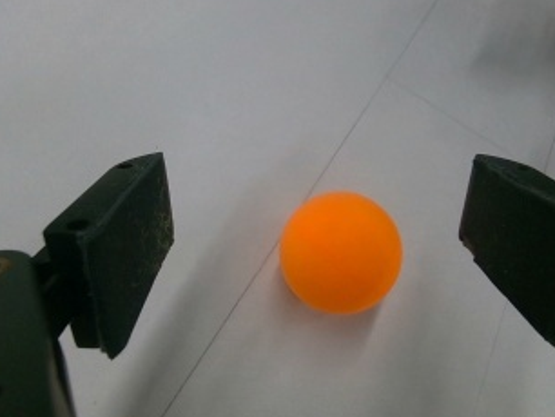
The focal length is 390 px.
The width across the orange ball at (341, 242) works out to 38 millimeters.
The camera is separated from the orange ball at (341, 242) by 114 millimeters.
